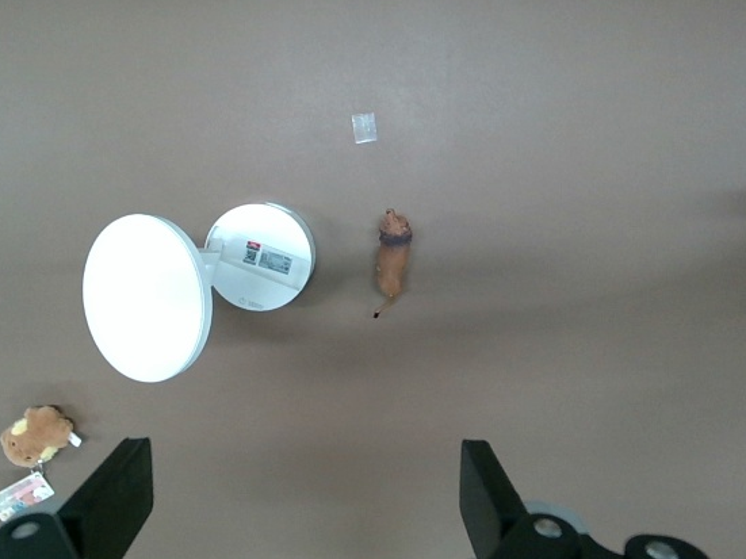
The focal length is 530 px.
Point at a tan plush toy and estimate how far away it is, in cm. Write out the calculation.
Location: (37, 436)
Edge pixels: (26, 412), (49, 460)
Span in the image = sqrt((49 - 26)^2 + (460 - 412)^2) = 53 px
Real span: about 6.3 cm
Depth = focal length * real span / span in the image = 530 * 6.3 / 53 = 63.0 cm
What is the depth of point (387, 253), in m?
0.527
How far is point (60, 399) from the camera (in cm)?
64.3
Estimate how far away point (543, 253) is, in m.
0.573
